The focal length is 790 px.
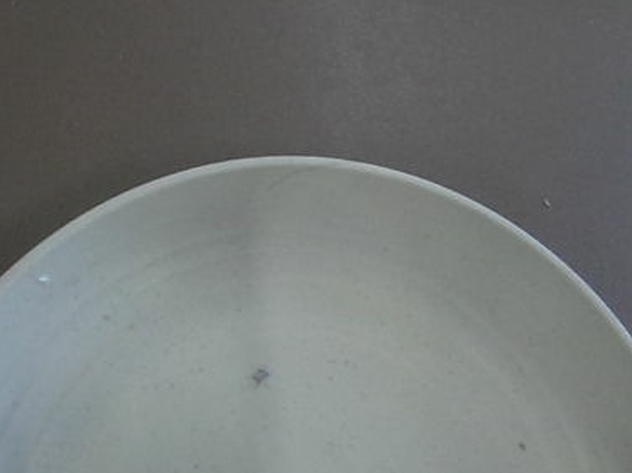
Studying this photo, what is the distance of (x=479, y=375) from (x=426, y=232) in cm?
4.4

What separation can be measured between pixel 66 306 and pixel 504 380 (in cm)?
12.2

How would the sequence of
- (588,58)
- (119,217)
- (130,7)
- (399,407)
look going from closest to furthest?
(119,217), (399,407), (130,7), (588,58)

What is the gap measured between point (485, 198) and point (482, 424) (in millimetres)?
72

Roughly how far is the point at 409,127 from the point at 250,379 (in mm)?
97

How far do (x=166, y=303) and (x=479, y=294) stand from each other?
0.088 meters

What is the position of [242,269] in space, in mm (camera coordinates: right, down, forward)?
(-20, 9, 218)

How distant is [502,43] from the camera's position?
0.898ft

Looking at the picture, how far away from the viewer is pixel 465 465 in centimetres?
21.8

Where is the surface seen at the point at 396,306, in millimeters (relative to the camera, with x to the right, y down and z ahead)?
(23, 20, 226)

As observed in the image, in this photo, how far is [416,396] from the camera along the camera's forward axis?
0.221 m

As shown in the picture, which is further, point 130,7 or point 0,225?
point 130,7

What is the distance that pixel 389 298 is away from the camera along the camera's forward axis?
22.6cm

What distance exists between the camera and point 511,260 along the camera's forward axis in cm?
22.1

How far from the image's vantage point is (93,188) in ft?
0.732

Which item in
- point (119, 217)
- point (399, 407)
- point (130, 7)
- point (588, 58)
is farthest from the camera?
point (588, 58)

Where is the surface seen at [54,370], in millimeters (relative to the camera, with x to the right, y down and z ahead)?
(-66, 34, 196)

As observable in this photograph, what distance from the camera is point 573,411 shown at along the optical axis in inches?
8.77

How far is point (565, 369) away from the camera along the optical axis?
8.76 inches

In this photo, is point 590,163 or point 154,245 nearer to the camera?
point 154,245

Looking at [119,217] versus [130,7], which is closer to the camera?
[119,217]

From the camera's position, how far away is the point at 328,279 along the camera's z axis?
22.4cm

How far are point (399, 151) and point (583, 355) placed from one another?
3.23 inches
